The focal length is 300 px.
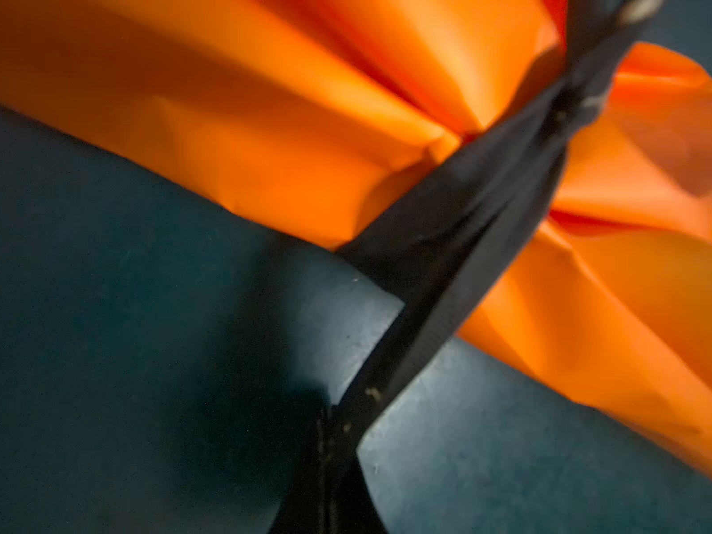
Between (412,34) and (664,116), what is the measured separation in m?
0.08

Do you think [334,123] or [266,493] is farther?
[266,493]

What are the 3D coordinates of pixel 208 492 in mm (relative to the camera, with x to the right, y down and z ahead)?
(-46, 65, 89)

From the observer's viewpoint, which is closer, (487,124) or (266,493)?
(487,124)

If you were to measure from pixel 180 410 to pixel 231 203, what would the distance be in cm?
6.0

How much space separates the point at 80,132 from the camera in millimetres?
73

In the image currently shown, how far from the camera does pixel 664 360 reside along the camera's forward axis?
87 mm

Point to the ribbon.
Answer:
[448, 232]

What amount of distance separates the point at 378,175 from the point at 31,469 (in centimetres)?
12.2

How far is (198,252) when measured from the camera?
85mm

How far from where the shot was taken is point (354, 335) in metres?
0.10

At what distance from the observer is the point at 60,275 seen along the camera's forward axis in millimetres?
75

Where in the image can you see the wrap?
[272,116]

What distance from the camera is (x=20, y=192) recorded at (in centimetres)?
7.2

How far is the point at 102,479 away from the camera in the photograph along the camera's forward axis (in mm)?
80

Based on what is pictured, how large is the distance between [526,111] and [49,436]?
146 millimetres

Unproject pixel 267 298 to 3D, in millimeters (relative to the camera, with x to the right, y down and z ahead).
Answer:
(-28, 9, 92)

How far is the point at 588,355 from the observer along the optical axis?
3.48 inches
